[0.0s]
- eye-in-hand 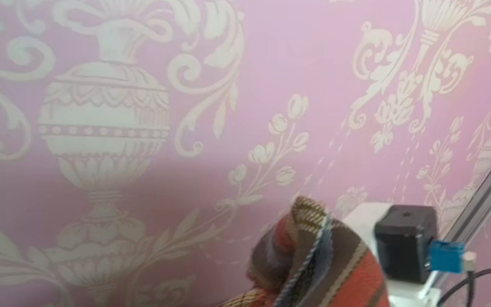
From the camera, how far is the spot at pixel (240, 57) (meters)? 0.325 m
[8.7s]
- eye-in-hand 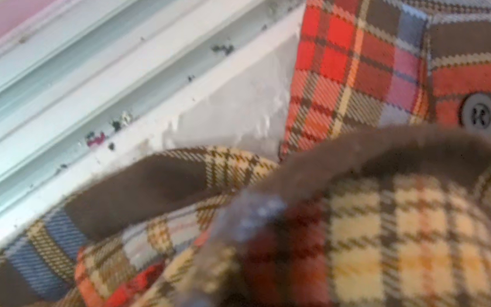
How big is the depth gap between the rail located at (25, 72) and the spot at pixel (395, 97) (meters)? 0.072 m
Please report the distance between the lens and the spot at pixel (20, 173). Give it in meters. 0.153 m
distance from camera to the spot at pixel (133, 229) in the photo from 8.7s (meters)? 0.111 m
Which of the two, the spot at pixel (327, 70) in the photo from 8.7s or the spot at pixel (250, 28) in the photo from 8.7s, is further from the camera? The spot at pixel (250, 28) in the photo from 8.7s
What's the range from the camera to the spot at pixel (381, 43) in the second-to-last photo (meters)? 0.369 m
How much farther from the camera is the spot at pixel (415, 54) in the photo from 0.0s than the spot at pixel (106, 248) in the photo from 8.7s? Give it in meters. 0.283 m
